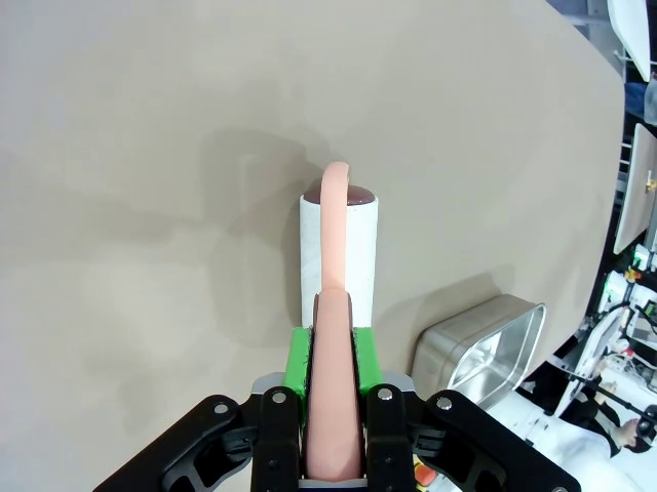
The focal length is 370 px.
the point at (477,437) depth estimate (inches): 3.4
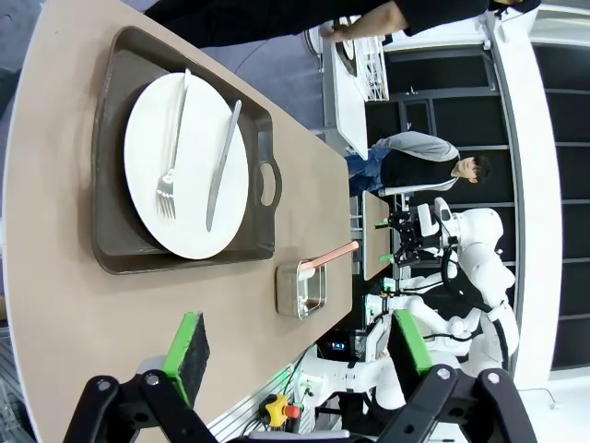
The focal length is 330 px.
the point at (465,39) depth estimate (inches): 144.6
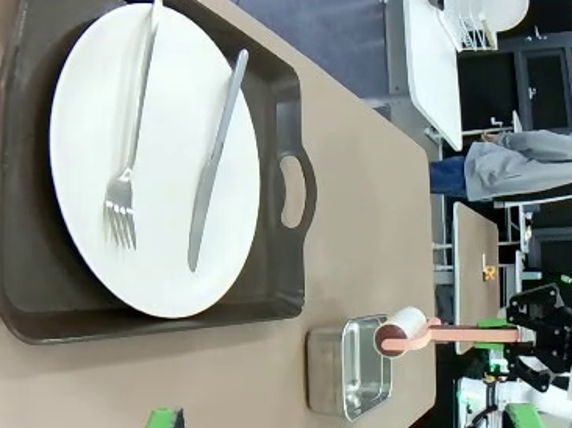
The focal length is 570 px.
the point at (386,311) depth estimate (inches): 37.9
